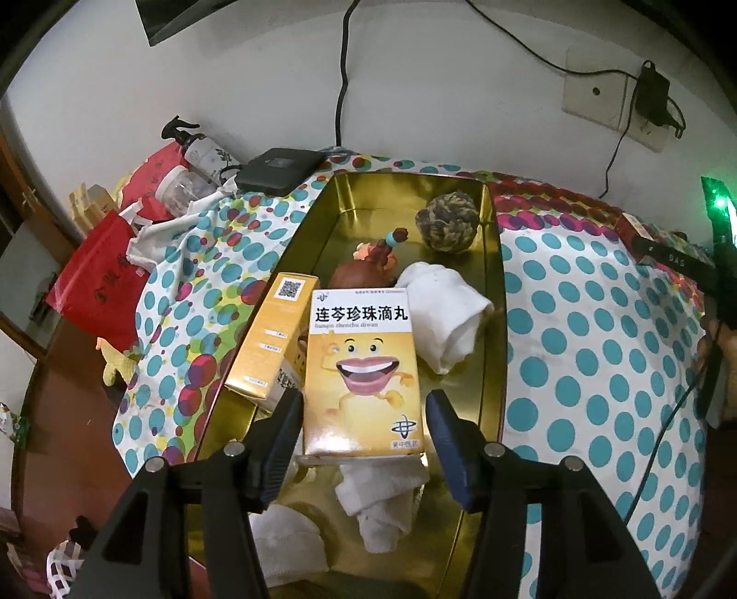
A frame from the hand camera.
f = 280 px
Where along the depth axis is the point at (x=409, y=163), counting from the camera? (Unit: centimetres) A rough figure will do.
35 cm
At what distance from the camera does the point at (x=204, y=182) appear? (Unit: centimetres) A rough figure will do.
36 cm
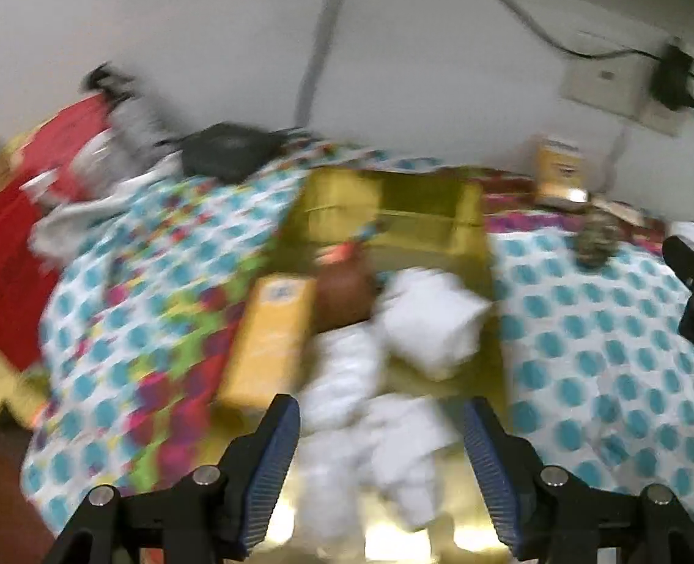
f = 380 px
Where along the depth axis is the point at (x=240, y=229), counting from the camera? (Unit: centimetres) A rough figure will do.
35 cm
At what distance from the camera does the point at (x=502, y=509) appear? (Unit: centimetres) A rough figure will do.
7 cm
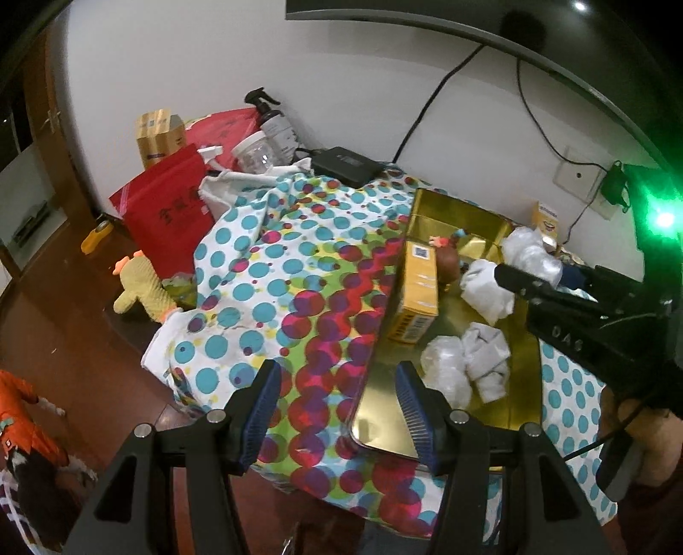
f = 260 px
Where along the depth axis is the point at (x=492, y=400), counting from the camera? (Unit: centimetres) A rough figure will do.
18 cm
At what distance from the camera does the point at (x=436, y=332) appear? (Unit: centimetres) A rough figure will do.
25 cm
